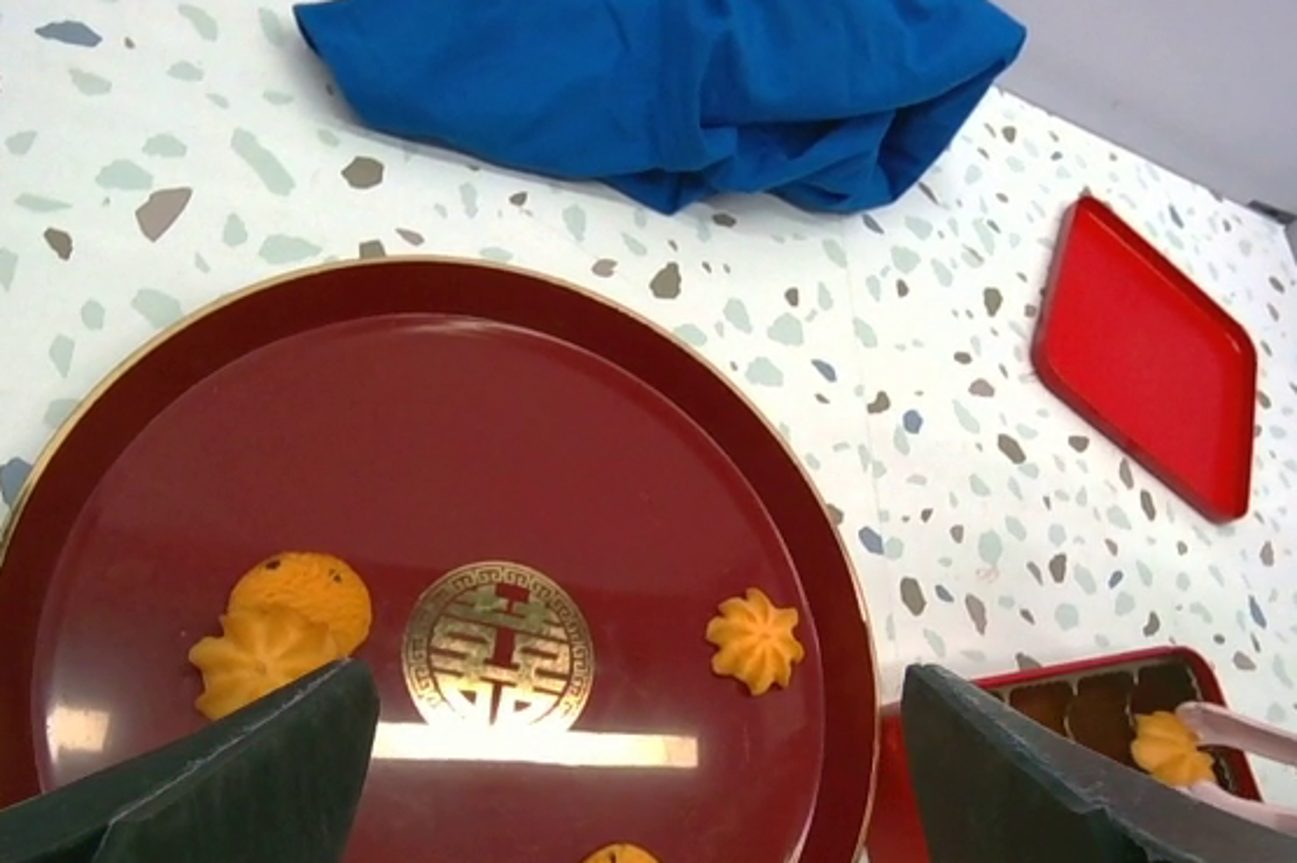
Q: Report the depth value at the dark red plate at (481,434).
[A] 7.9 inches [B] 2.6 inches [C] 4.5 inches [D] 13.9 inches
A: [D]
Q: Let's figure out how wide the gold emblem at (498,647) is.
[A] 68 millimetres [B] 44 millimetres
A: [A]
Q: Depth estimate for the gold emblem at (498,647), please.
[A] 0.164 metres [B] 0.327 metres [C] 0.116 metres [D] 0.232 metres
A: [B]
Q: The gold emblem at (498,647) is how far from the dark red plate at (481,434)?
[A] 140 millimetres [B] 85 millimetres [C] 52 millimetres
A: [B]
